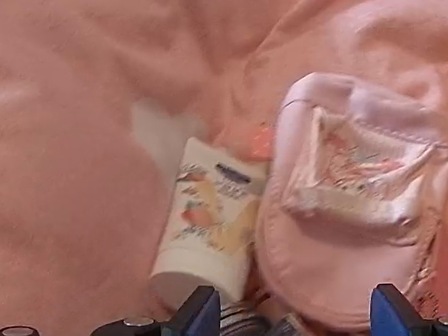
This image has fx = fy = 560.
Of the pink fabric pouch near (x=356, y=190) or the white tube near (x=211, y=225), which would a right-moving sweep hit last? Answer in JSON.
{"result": "the pink fabric pouch"}
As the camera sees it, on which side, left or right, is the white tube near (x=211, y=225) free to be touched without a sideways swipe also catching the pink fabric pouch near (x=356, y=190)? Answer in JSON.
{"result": "left"}
